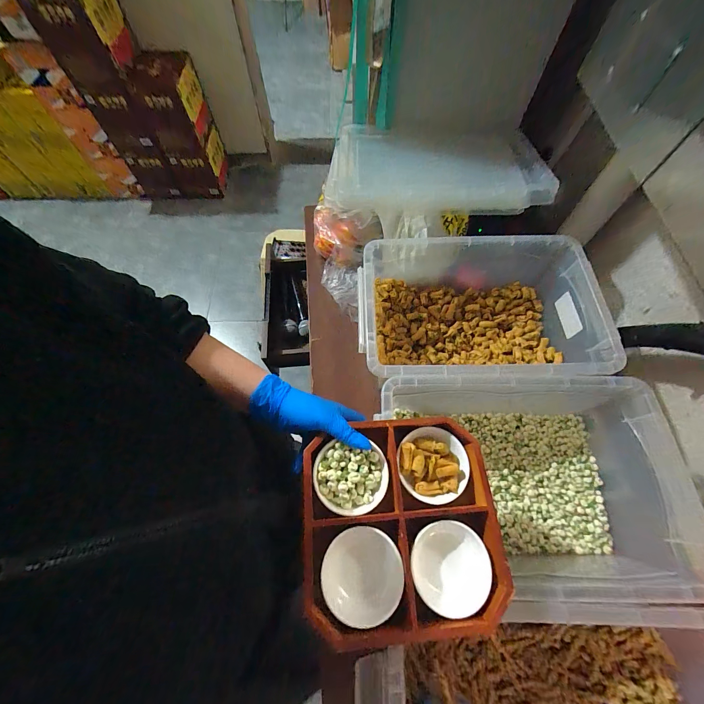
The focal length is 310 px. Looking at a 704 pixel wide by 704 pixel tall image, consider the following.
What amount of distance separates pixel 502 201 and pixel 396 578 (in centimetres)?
65.7

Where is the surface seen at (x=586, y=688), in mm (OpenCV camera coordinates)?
(303, 433, 399)

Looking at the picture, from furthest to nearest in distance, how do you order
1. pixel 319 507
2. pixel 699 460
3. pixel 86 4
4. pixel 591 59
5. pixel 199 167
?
1. pixel 199 167
2. pixel 86 4
3. pixel 591 59
4. pixel 699 460
5. pixel 319 507

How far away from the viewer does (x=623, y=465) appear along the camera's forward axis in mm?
544

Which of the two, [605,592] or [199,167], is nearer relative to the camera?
[605,592]

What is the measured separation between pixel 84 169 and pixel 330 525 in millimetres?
2737

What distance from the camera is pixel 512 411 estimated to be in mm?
557

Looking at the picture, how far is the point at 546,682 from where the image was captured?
40.3cm

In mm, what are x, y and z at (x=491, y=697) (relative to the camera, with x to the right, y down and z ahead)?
(185, 458, 409)

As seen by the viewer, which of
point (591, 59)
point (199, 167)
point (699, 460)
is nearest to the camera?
point (699, 460)

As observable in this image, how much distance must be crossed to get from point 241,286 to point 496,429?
1622 millimetres

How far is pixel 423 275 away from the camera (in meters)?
0.68

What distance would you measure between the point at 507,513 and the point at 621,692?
0.22 meters

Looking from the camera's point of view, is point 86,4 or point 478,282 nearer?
point 478,282

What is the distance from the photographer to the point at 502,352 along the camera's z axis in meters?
0.61

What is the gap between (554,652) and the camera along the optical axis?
0.41 metres

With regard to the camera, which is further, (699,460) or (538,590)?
(699,460)

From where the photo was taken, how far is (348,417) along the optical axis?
0.38 meters

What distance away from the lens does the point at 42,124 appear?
5.794 ft

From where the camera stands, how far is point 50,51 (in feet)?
4.84

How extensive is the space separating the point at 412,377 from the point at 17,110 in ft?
8.70

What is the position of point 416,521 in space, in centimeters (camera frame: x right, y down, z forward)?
(6.9, 18.2, 33.2)

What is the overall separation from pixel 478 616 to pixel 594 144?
107.5cm
